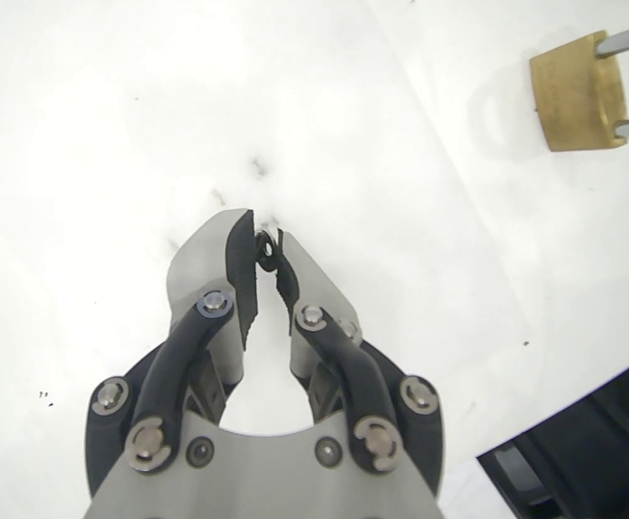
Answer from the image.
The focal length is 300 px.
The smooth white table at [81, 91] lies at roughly 0.12 meters from the camera.
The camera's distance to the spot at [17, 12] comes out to 0.11 meters.
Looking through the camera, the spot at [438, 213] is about 0.16 meters away.
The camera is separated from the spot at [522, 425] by 0.20 meters.
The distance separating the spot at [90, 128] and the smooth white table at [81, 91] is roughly 0.02 meters.
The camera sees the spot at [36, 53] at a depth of 0.11 meters.
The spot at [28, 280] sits 0.14 meters from the camera.
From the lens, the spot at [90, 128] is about 0.13 meters away.
